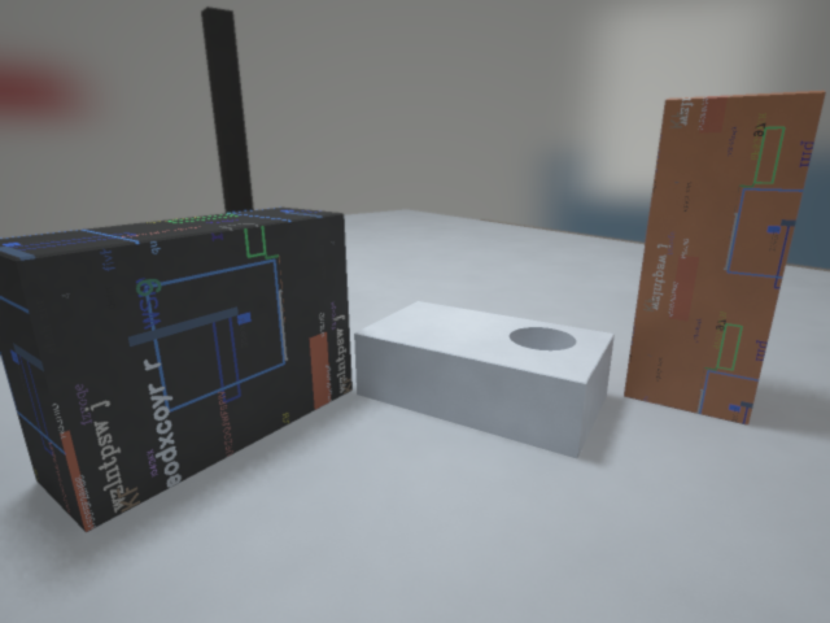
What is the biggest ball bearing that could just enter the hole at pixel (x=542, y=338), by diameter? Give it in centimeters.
3
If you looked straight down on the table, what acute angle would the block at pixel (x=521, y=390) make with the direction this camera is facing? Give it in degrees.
59
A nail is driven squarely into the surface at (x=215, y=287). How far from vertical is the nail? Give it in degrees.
90
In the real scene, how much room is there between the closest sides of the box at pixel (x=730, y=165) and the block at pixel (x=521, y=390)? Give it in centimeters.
1
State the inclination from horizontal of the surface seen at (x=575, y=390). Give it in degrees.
90
